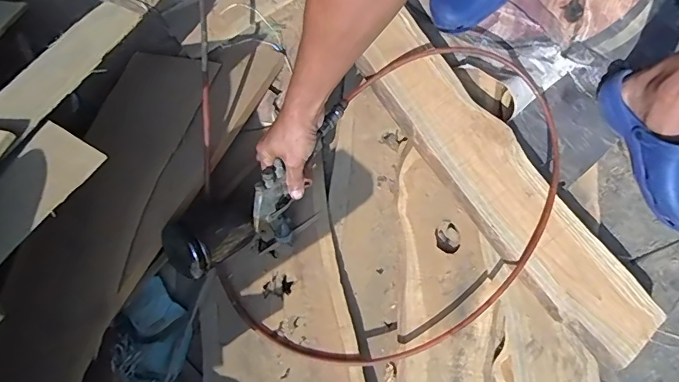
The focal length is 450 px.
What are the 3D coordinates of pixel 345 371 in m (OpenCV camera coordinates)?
(0.008, 0.265, 0.652)

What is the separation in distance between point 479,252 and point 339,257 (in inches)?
8.65

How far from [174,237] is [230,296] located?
15.6 centimetres

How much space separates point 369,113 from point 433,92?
11.9 cm

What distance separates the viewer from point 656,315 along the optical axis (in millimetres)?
652

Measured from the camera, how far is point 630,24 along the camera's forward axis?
2.543ft

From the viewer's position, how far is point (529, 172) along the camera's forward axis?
68.7 cm

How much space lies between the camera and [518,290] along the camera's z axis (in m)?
0.694

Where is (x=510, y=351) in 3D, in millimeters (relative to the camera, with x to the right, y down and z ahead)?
(257, 242, 669)

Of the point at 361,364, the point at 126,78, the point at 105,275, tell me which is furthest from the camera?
the point at 126,78

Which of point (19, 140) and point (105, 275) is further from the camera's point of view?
point (105, 275)

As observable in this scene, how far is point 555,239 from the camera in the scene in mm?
673

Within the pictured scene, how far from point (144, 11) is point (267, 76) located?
258 mm

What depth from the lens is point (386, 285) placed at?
70.9 cm

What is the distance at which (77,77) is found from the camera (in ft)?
1.802

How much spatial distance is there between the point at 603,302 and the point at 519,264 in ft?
0.464

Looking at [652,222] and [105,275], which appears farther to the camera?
[652,222]

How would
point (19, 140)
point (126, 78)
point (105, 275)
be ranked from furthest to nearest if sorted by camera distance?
point (126, 78) > point (105, 275) > point (19, 140)

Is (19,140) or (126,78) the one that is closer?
(19,140)

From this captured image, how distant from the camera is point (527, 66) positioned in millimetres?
723

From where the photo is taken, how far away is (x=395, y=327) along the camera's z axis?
0.694 m

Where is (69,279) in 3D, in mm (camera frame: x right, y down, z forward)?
(-345, 114, 569)

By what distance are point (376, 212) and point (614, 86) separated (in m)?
0.446
